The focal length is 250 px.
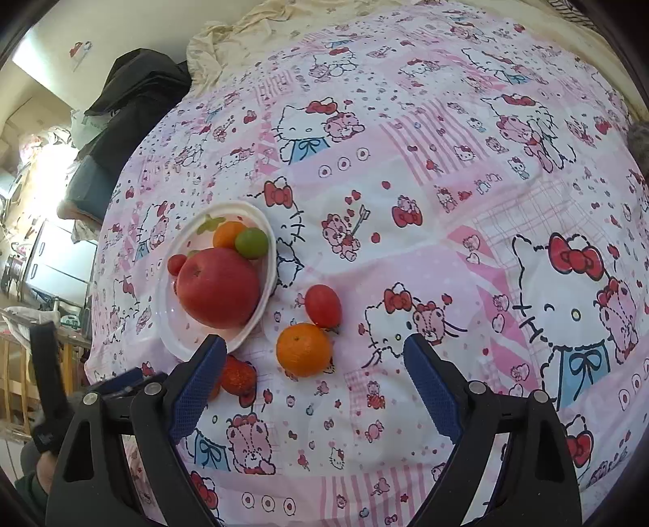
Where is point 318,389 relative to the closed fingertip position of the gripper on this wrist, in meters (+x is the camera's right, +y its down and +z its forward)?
(0.002, 0.062, 0.059)

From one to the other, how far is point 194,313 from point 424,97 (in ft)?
1.143

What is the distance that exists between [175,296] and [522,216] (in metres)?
0.397

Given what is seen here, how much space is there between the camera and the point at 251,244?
239 millimetres

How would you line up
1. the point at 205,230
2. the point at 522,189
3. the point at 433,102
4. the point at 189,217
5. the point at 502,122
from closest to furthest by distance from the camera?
1. the point at 522,189
2. the point at 502,122
3. the point at 433,102
4. the point at 205,230
5. the point at 189,217

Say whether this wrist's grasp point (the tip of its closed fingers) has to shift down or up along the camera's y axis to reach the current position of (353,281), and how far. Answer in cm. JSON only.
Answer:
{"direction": "up", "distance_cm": 2.6}

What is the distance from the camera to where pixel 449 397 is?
0.064m

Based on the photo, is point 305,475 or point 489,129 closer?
point 305,475

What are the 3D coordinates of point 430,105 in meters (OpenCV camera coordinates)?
(0.134, -0.189, 0.219)

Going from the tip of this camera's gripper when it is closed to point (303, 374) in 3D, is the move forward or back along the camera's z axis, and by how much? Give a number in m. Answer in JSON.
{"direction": "forward", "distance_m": 0.050}

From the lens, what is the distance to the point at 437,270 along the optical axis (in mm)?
171

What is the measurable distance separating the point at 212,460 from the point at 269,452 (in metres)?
0.069

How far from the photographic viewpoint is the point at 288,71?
0.390 metres

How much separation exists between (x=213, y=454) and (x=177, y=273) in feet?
0.733

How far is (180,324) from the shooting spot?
11.12 inches

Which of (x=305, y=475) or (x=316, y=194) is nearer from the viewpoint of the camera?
(x=305, y=475)

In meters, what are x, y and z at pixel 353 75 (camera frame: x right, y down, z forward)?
(0.062, -0.304, 0.303)

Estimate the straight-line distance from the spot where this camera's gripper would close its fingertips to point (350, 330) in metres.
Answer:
0.071

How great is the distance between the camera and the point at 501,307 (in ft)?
0.447

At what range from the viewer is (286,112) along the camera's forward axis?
324mm

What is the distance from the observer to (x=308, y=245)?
0.808 ft

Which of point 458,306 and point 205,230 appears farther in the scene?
point 205,230

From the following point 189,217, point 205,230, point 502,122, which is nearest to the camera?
point 502,122

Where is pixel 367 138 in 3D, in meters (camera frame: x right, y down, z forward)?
(0.057, -0.142, 0.242)

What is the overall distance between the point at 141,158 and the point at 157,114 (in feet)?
1.688

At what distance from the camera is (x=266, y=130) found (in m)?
0.325

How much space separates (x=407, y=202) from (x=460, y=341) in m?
0.126
